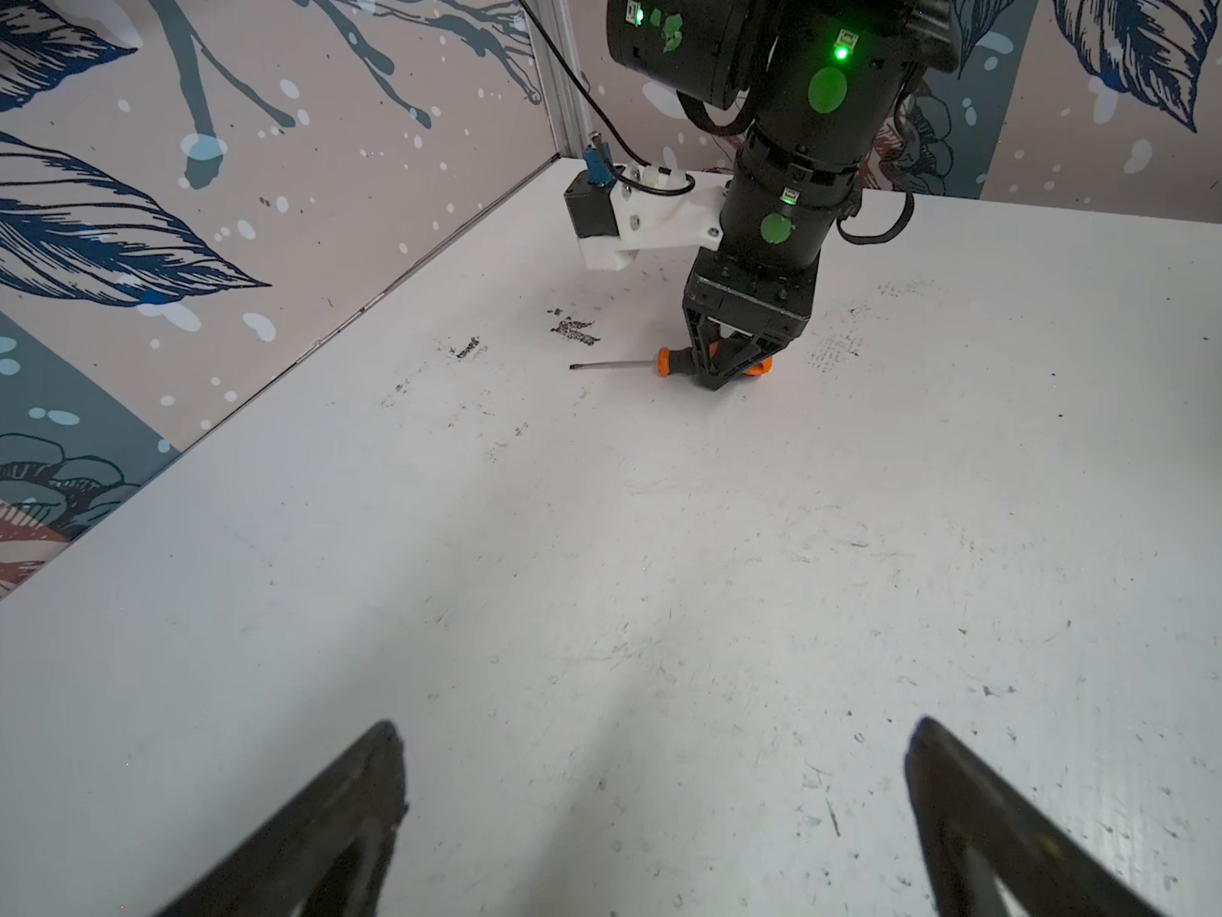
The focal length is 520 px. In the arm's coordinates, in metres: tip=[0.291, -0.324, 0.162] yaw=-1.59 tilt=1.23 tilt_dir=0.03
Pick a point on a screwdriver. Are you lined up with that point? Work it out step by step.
Screwdriver: at (676, 361)
Spot straight below the gripper: (702, 865)
Offset right in the picture: about 0.005 m (measured parallel to the ground, though from here the point appears left of the landing spot)
Offset up in the picture: about 0.273 m
Picture right, in the arm's axes = (cos(yaw), sin(yaw)) = (cos(-1.59), sin(-1.59)) = (-0.019, -1.000)
Picture up, in the arm's axes = (-sin(yaw), cos(yaw)) = (1.000, -0.019)
Move = offset right * picture right + offset up * picture up = 0.005 * (-0.019, -1.000) + 0.273 * (1.000, -0.019) = (0.273, -0.010) m
Goal = tip + move = (0.291, -0.324) + (0.273, -0.010) = (0.564, -0.334) m
Length of the move = sqrt(0.273^2 + (-0.010)^2) = 0.273 m
Lined up (within 0.02 m)? 0.273 >= 0.02, so no
